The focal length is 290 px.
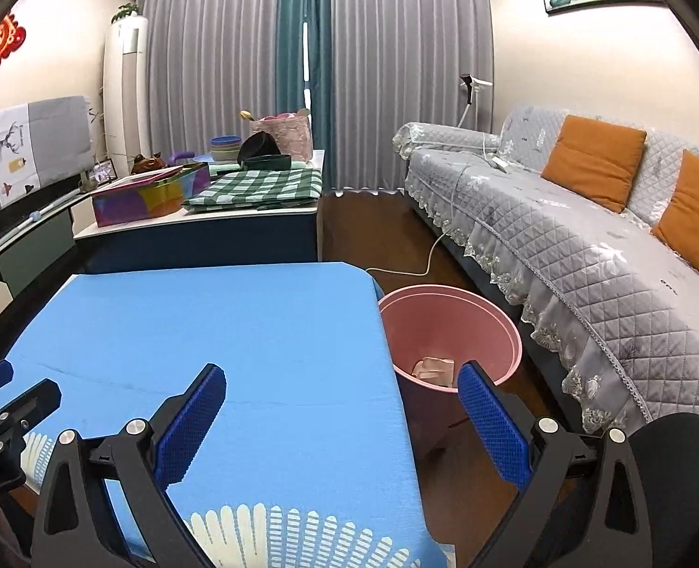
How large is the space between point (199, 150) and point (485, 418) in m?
2.554

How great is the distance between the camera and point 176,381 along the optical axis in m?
0.279

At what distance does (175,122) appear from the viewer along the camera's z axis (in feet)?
5.875

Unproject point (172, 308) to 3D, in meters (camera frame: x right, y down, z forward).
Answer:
(-0.281, 0.038, 0.395)

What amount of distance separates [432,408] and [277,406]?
0.700 ft

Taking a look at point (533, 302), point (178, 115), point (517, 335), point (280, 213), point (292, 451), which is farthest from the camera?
point (178, 115)

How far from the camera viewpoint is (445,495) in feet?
1.409

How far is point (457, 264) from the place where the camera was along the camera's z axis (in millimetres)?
1190

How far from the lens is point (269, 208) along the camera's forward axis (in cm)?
47.7

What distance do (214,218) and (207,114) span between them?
2.055 m

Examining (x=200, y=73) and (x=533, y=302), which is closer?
(x=533, y=302)

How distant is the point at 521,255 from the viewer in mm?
650

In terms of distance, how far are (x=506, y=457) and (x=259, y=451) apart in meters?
0.225

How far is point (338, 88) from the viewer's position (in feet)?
6.032

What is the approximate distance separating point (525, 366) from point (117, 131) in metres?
2.606

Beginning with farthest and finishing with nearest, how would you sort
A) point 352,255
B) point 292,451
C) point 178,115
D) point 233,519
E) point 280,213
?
1. point 178,115
2. point 352,255
3. point 280,213
4. point 292,451
5. point 233,519

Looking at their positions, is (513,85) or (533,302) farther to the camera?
(513,85)

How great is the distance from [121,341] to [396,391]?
38.8 centimetres

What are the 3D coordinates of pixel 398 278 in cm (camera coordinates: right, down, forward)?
(18.7, -2.1, 107.8)

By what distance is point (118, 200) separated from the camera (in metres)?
0.444

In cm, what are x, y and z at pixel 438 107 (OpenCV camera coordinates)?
(73.4, -144.3, 195.3)

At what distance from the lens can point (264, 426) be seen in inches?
9.61

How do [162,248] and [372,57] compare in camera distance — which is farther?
[372,57]
